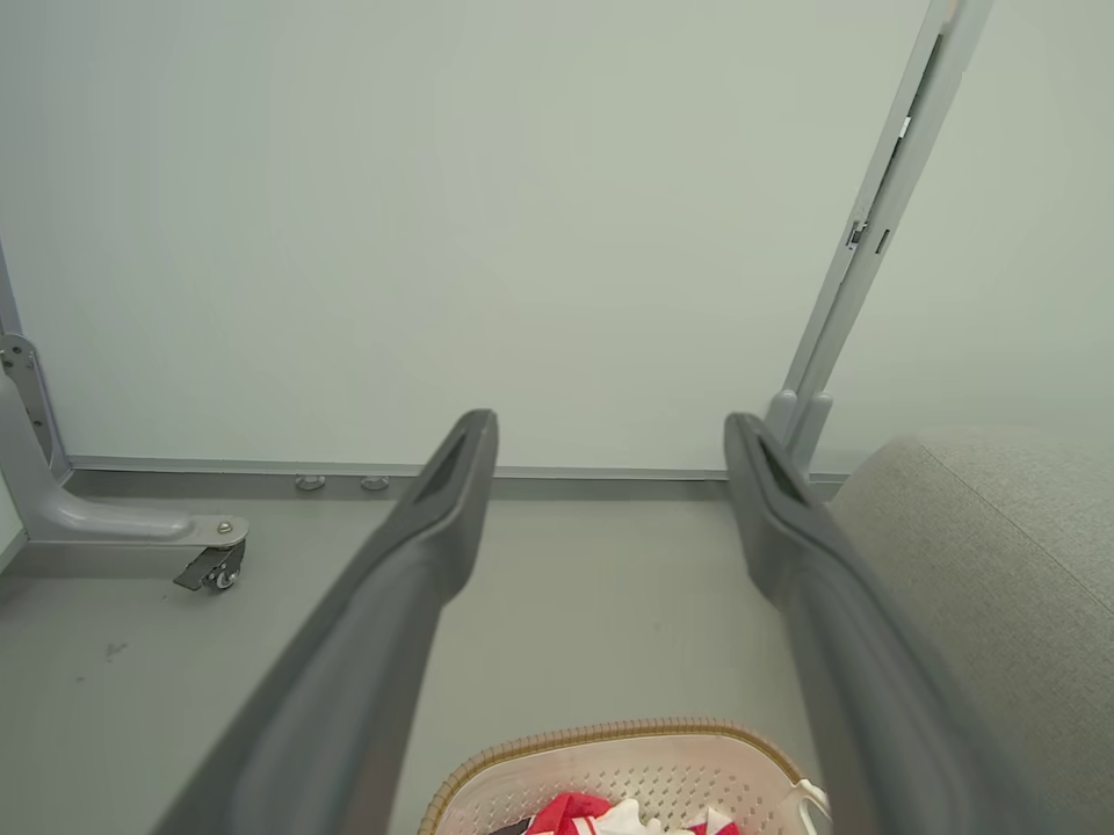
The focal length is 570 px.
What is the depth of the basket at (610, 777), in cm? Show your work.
Physical span ≈ 26.3 cm
Edges: (447, 777), (804, 777)
Span in the image = 804 - 447 = 357 px
Distance = focal length * physical span / span in the image = 570 * 26.3 / 357 = 42.0 cm
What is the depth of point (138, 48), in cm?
47.4
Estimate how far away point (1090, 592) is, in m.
0.421
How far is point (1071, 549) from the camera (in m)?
0.452
